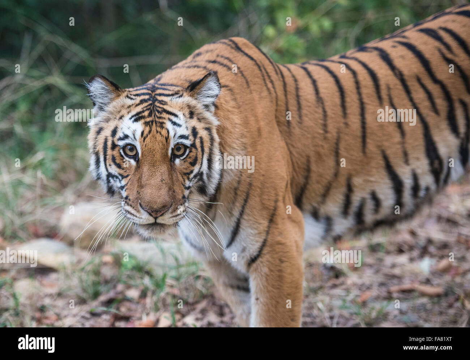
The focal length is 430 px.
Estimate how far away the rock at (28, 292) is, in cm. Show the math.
Edge pixels: (13, 288), (39, 288)
Real span ≈ 22.3 cm
Span in the image = 39 − 13 = 26 px
Distance = focal length × real span / span in the image = 430 × 22.3 / 26 = 368.8 cm
